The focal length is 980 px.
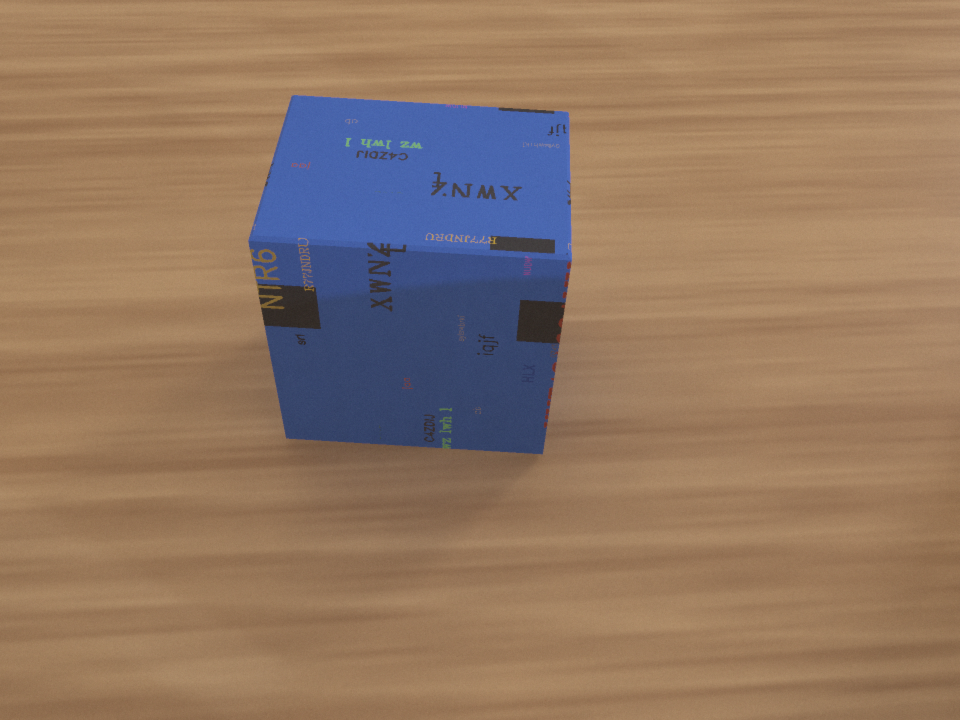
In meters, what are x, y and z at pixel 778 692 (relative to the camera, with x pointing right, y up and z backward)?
(0.062, -0.069, -0.203)

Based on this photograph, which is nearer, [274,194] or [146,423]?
[274,194]

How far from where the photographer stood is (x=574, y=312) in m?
0.272

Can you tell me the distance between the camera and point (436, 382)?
0.722 ft

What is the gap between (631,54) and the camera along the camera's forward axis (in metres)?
0.358

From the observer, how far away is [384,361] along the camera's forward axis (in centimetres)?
21.5

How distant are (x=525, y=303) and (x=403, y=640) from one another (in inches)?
2.99

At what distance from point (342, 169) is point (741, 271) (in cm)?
13.4

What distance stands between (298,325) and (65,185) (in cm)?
13.5

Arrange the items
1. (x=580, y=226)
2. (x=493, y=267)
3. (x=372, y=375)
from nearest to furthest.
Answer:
(x=493, y=267) → (x=372, y=375) → (x=580, y=226)

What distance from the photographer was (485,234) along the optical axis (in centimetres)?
19.2

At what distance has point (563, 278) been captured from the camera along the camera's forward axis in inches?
7.61

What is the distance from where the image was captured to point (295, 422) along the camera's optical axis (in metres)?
0.234

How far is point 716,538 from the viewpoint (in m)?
0.226

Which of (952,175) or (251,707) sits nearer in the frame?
(251,707)

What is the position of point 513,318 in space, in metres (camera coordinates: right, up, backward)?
(0.007, 0.009, -0.203)
